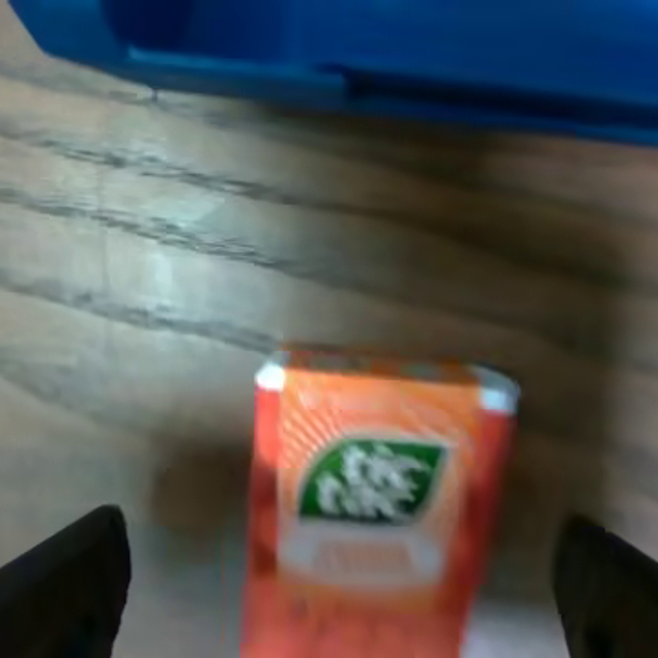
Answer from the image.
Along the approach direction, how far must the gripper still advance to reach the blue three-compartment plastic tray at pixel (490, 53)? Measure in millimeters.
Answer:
Estimated 34 mm.
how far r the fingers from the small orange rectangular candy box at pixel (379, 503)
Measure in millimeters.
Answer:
The fingertips are 12 mm from the small orange rectangular candy box at pixel (379, 503).
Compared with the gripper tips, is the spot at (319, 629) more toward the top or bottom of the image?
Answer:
The spot at (319, 629) is closer to the bottom edge than the gripper tips.
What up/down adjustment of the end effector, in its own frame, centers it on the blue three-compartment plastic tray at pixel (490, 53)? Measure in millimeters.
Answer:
In the gripper's own frame, the vertical correction needed to align with the blue three-compartment plastic tray at pixel (490, 53) is 72 mm up.
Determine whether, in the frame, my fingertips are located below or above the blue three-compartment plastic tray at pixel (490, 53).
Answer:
In the frame, the fingertips are below the blue three-compartment plastic tray at pixel (490, 53).
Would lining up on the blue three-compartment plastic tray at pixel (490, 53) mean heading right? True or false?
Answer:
true
